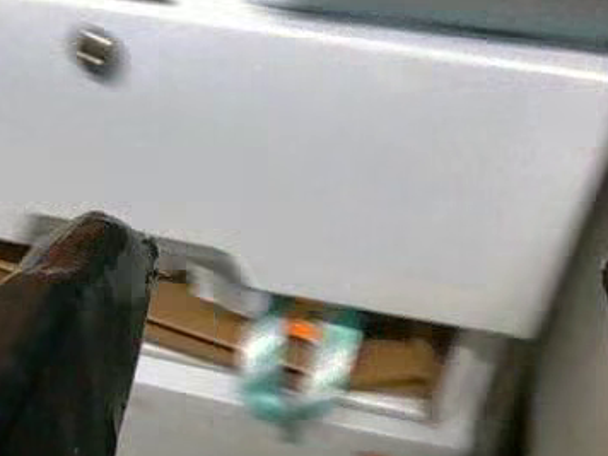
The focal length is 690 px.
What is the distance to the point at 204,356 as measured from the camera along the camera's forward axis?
0.431 meters

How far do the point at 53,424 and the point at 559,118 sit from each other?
0.234 meters

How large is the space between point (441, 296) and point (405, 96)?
0.114 meters

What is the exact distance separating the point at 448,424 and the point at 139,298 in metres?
0.386

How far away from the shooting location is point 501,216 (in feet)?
0.963

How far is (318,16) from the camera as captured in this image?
0.261m

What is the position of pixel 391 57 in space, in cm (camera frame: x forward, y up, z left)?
(25.4, 6.3, -3.3)

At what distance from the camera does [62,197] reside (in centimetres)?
34.3

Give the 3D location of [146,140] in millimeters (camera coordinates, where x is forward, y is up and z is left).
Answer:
(307, 39, 70)

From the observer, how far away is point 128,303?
0.286ft

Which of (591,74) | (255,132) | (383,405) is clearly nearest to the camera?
(591,74)

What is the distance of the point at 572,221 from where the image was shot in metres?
0.288

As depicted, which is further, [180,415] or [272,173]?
[180,415]

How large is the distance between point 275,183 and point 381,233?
0.174 ft

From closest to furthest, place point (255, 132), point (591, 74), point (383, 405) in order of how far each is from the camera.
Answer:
point (591, 74), point (255, 132), point (383, 405)

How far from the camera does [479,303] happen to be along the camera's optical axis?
33.3 cm

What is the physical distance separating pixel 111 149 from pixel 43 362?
0.262m

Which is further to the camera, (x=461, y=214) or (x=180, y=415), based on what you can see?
(x=180, y=415)

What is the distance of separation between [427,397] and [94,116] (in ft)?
0.865

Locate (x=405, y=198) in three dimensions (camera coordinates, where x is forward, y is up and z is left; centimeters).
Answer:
(29.8, 1.3, -4.4)

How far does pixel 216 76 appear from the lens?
27.6cm

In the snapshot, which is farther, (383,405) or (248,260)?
(383,405)

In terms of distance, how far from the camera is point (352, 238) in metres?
0.320
